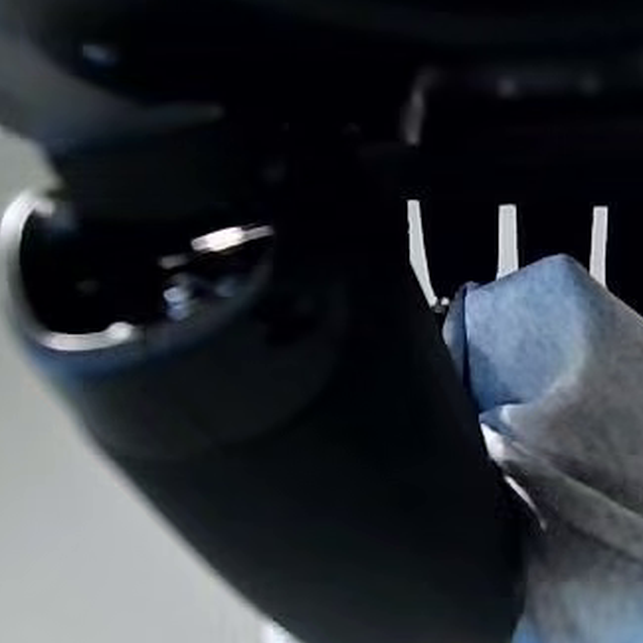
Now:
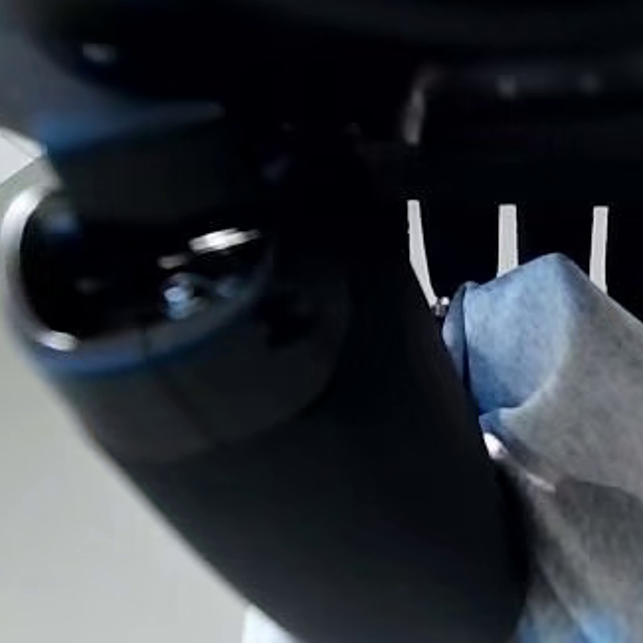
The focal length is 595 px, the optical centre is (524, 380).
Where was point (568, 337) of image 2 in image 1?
moved
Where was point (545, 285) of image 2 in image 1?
moved
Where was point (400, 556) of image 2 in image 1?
on the gripper
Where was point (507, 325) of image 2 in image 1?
moved
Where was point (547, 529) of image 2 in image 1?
moved
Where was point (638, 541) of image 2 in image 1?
moved
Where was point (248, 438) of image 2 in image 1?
on the gripper
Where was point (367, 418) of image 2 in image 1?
on the gripper
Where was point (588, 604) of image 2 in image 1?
moved
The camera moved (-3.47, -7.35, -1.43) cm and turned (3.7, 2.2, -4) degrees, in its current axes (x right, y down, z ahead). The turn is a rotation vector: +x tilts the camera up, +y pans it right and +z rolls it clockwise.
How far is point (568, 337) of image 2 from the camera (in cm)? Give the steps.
In image 1: it moved, so can't triangulate
Estimated depth: about 7.8 cm
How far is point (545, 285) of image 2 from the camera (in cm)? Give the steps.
In image 1: it moved, so can't triangulate
Estimated depth: about 8.2 cm
